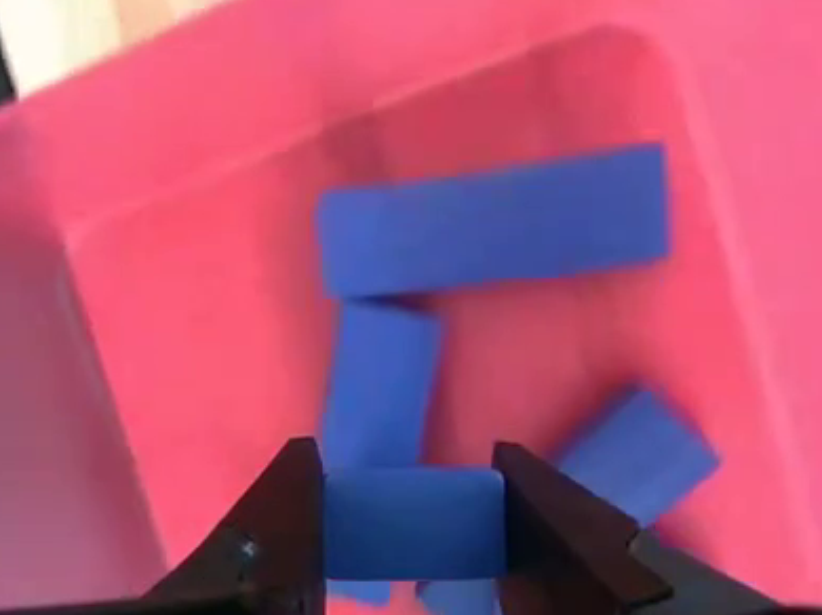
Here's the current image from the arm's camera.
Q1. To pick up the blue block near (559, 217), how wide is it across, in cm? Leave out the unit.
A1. 2.1

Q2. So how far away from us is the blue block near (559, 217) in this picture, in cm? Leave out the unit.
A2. 13.6

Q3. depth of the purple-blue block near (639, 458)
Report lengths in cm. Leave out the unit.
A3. 15.1

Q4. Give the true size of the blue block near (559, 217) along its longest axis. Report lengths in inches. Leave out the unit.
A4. 2.7

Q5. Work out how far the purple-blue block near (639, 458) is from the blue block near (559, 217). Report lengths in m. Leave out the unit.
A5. 0.057

